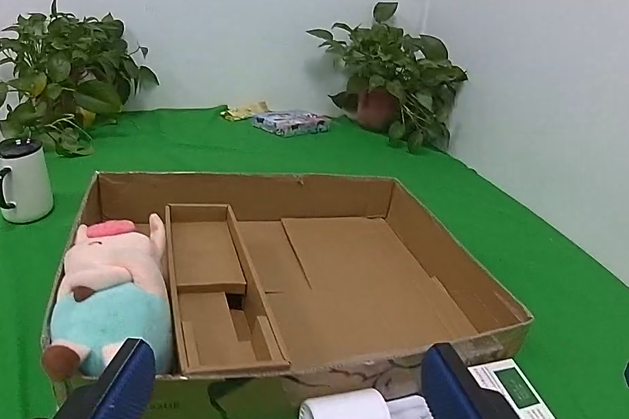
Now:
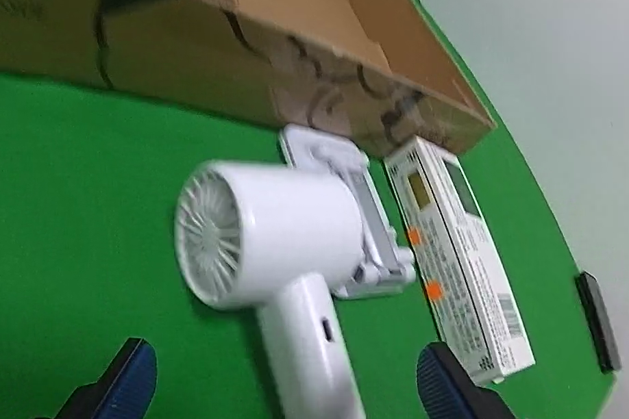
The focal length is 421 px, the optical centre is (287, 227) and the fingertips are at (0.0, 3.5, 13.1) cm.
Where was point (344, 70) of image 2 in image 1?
[380, 368]
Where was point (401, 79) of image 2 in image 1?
[427, 347]
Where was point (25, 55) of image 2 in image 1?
out of view
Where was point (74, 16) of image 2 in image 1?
[198, 402]
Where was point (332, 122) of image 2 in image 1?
[394, 390]
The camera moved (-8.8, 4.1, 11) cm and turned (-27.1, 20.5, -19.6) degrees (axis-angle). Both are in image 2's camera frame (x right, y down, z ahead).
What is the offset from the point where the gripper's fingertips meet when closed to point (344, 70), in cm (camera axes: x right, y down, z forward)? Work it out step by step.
In image 1: (380, 368)
Lens distortion: small
Corrected for the turn = (380, 368) rotated by (27.1, -20.5, 19.6) degrees = (210, 161)
Disparity in x = 210 - 344 = -134 px
Pixels from centre = 210 - 287 = -77 px
Depth = (focal length · move right - pixels from centre · move ahead) / disparity = (421 · (-8.8) - (-77) · 11) / (-134) = (-3704.8 - (-847)) / (-134) = -2857.8 / (-134) = 21.3 cm
Right of the camera ≈ 3.1 cm
Down from the camera ≈ -8.4 cm
From the fingertips = (right, down, depth) - fingertips = (3.1, -8.4, 21.3) - (0.0, 3.5, 13.1) = (3.1, -11.9, 8.2) cm
If I closed now, would that point be between the fingertips? no
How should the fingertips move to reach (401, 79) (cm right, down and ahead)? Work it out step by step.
In image 1: (427, 347)
Lens distortion: noticeable, but triangulation still works here
Corrected for the turn = (427, 347) rotated by (27.1, -20.5, 19.6) degrees = (259, 157)
Disparity in x = 259 - 401 = -142 px
Pixels from centre = 259 - 287 = -28 px
Depth = (focal length · move right - pixels from centre · move ahead) / disparity = (421 · (-8.8) - (-28) · 11) / (-142) = (-3704.8 - (-308)) / (-142) = -3396.8 / (-142) = 23.9 cm
Right of the camera ≈ 7.0 cm
Down from the camera ≈ -9.0 cm
From the fingertips = (right, down, depth) - fingertips = (7.0, -9.0, 23.9) - (0.0, 3.5, 13.1) = (7.0, -12.5, 10.8) cm
If I closed now, would that point be between the fingertips? no
